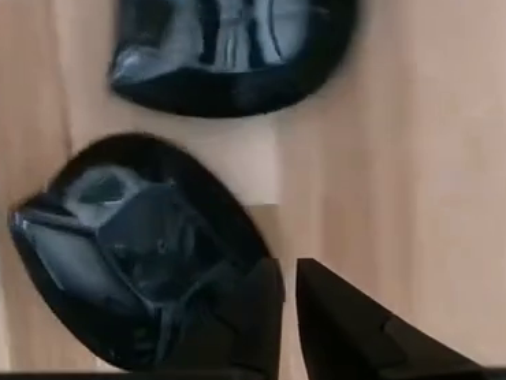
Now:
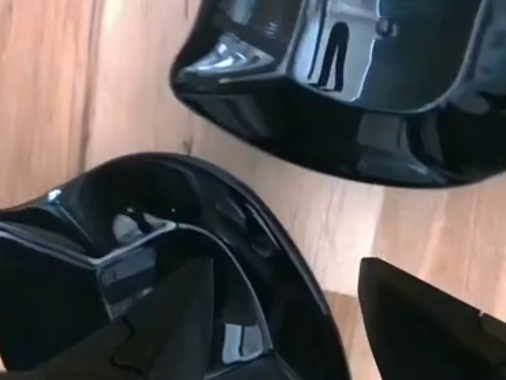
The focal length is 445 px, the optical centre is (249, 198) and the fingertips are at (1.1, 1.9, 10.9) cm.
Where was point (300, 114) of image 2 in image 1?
[201, 85]
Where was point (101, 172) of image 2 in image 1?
[82, 157]
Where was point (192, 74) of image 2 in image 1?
[122, 76]
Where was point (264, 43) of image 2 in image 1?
[162, 46]
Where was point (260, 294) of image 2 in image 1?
[211, 223]
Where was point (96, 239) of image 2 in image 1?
[90, 204]
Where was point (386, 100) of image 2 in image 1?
[250, 59]
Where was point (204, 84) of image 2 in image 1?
[132, 81]
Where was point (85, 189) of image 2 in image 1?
[75, 171]
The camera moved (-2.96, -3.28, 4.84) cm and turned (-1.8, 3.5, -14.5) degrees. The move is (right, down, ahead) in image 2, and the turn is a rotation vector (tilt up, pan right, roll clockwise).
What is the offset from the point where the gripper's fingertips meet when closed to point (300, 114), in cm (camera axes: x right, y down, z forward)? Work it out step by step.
Match in image 1: (201, 85)
Lens distortion: small
Without the rotation = (201, 85) rotated by (1.8, -3.5, 14.5) degrees = (205, 57)
Disparity in x = 205 - 300 = -95 px
Pixels from centre = 205 - 249 = -44 px
Depth = (focal length · move right - pixels from centre · move ahead) / disparity = (445 · (-2.96) - (-44) · 4.84) / (-95) = (-1317.2 - (-212.96)) / (-95) = -1104.24 / (-95) = 11.6 cm
Right of the camera = (x - centre x) · depth / focal length = (300 - 249) · 11.6 / 445 = 1.3 cm
Down from the camera = (y - centre y) · depth / focal length = (114 - 198) · 11.6 / 445 = -2.2 cm
Offset = (right, down, depth) - fingertips = (1.3, -2.2, 11.6) - (1.1, 1.9, 10.9) = (0.2, -4.1, 0.7) cm
Between the fingers? no
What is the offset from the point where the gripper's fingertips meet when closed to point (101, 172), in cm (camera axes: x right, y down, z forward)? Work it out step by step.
Match in image 1: (82, 157)
Lens distortion: small
Without the rotation = (82, 157) rotated by (1.8, -3.5, 14.5) degrees = (68, 97)
Disparity in y = 97 - 172 = -75 px
Pixels from centre = 97 - 198 = -101 px
Depth = (focal length · move down - pixels from centre · move ahead) / disparity = (445 · (-3.28) - (-101) · 4.84) / (-75) = (-1459.6 - (-488.84)) / (-75) = -970.76 / (-75) = 12.9 cm
Right of the camera = (x - centre x) · depth / focal length = (101 - 249) · 12.9 / 445 = -4.3 cm
Down from the camera = (y - centre y) · depth / focal length = (172 - 198) · 12.9 / 445 = -0.8 cm
Offset = (right, down, depth) - fingertips = (-4.3, -0.8, 12.9) - (1.1, 1.9, 10.9) = (-5.4, -2.7, 2.0) cm
Between the fingers? no
